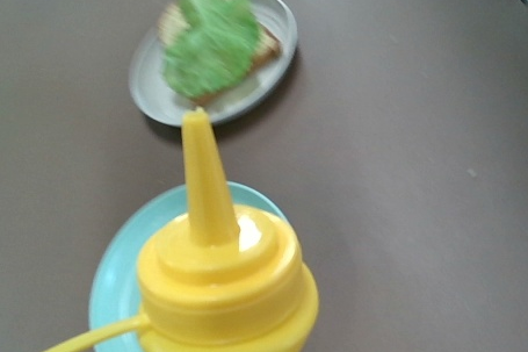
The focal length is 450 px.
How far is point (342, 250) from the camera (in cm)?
37.9
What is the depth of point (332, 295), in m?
0.36
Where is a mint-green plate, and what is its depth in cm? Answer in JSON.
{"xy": [114, 295], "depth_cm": 41.1}
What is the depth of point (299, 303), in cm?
10.7
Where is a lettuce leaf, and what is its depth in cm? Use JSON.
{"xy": [210, 57], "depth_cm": 47.2}
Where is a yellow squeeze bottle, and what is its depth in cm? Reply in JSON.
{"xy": [228, 287], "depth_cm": 9.6}
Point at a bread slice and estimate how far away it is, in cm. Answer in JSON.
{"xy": [171, 24], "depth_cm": 51.9}
